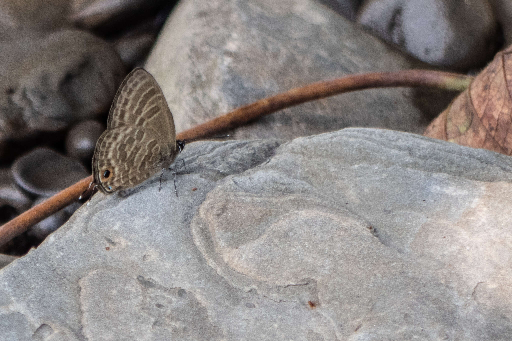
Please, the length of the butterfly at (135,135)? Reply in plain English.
It measures roughly 1.7 cm.

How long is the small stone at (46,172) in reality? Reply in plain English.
Roughly 1.8 cm at its longest.

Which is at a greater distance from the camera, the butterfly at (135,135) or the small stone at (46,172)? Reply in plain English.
The small stone is the farther one.

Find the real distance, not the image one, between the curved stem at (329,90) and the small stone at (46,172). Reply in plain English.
roughly 6.7 cm

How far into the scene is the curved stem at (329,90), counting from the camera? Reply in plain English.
About 11.5 cm.

